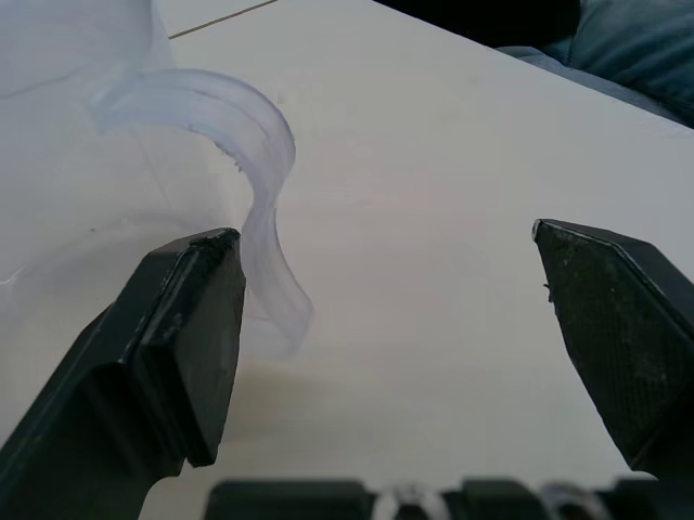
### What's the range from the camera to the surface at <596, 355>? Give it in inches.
2.9

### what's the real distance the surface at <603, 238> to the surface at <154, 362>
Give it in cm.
7.6

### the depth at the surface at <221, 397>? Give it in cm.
7.4

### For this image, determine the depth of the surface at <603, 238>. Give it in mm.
76

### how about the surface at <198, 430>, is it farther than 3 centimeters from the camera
Yes

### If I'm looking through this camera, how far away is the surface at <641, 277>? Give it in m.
0.064

